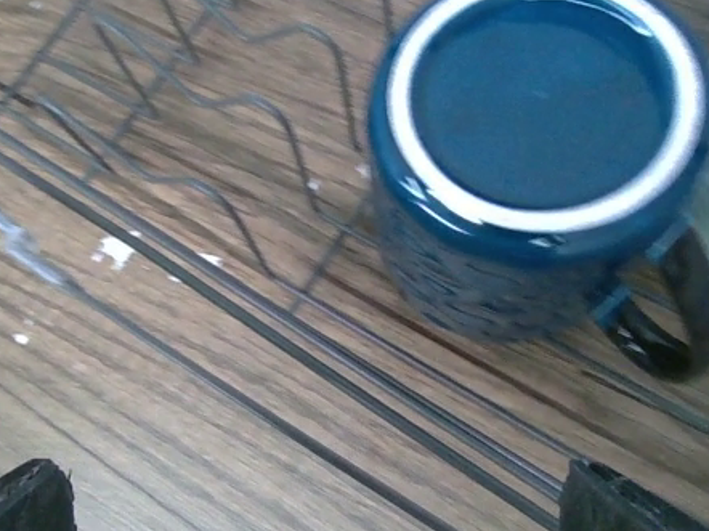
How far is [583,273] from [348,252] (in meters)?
0.12

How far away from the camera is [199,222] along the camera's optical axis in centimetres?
26.6

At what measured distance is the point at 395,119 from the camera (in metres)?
0.15

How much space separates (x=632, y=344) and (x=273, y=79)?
0.18 m

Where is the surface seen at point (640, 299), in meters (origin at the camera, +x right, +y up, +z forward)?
(0.106, -0.013, 0.239)

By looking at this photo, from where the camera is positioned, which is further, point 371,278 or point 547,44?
point 371,278

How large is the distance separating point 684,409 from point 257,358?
0.513 feet

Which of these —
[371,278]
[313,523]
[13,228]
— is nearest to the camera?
[313,523]

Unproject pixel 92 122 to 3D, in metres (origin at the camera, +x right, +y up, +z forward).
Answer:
(-0.124, 0.067, 0.286)

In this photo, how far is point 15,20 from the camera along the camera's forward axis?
308 mm

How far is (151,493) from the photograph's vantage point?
0.780ft

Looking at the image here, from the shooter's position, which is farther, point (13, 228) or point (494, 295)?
point (13, 228)

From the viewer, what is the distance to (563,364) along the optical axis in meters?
0.23

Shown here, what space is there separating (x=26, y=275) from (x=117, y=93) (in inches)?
3.71

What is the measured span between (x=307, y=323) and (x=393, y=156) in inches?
4.47

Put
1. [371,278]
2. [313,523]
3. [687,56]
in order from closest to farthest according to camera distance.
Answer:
1. [687,56]
2. [313,523]
3. [371,278]

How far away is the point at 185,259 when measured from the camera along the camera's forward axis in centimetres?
25.9

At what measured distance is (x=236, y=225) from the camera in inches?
10.36

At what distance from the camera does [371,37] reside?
282 millimetres

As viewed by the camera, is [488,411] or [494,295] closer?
[494,295]

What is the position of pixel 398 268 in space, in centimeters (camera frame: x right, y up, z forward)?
(1.4, -0.1, 20.5)

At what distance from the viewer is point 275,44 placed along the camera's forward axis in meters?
0.29

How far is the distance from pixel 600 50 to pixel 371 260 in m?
0.12
